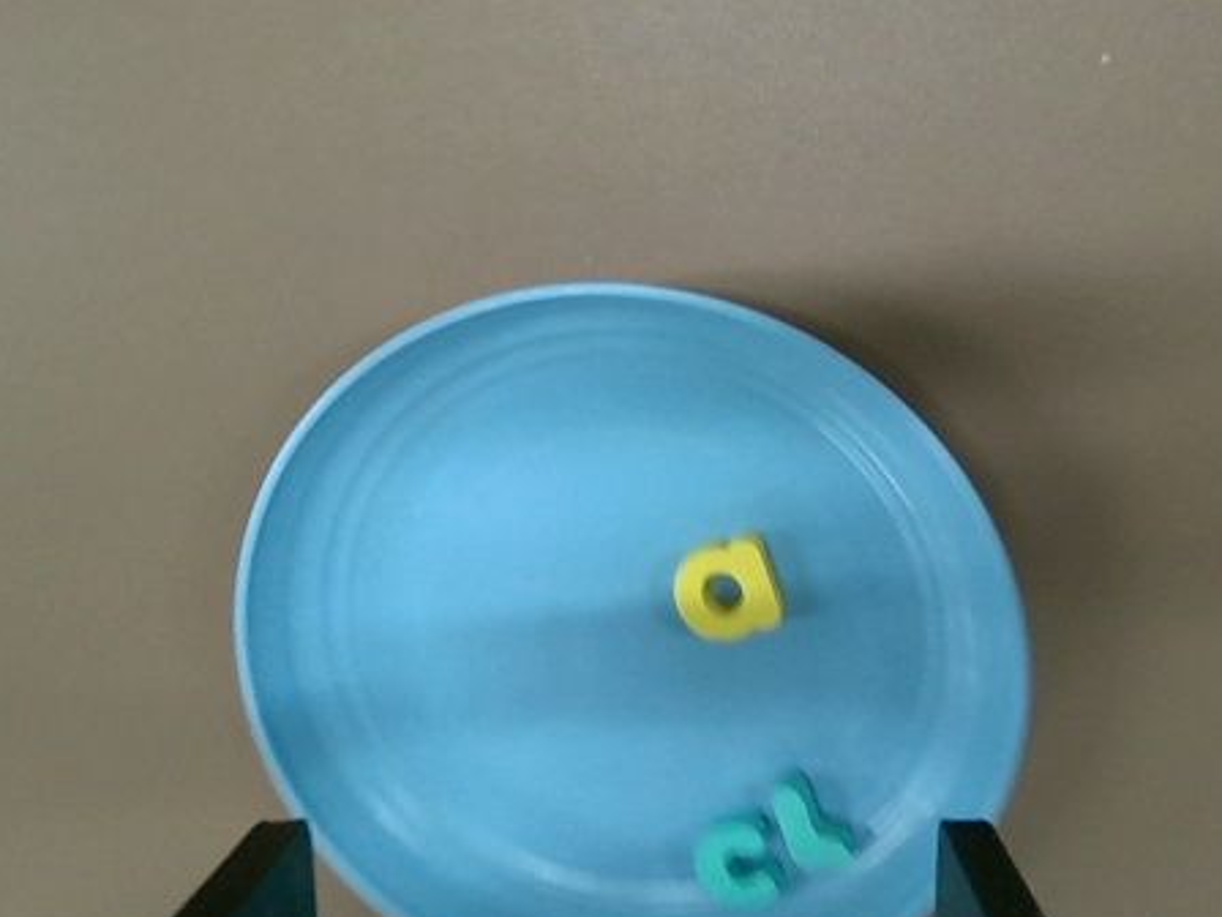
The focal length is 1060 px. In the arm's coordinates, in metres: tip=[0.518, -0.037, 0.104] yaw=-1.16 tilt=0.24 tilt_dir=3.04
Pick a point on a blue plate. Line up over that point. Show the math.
Blue plate: at (470, 593)
Spot straight below the gripper: (705, 565)
Gap right in the picture ≈ -0.063 m
Gap up in the picture ≈ -0.012 m
Picture right, in the arm's axes = (cos(yaw), sin(yaw)) = (cos(-1.16), sin(-1.16)) = (0.399, -0.917)
Picture up, in the arm's axes = (-sin(yaw), cos(yaw)) = (0.917, 0.399)
Move = gap right × picture right + gap up × picture up = -0.063 × (0.399, -0.917) + (-0.012) × (0.917, 0.399) = (-0.036, 0.053) m
New position = tip + move = (0.518, -0.037) + (-0.036, 0.053) = (0.482, 0.016) m
Distance to move = √((-0.036)² + 0.053²) = 0.064 m
Already lined up (within 0.02 m)? 0.064 ≥ 0.02, so no
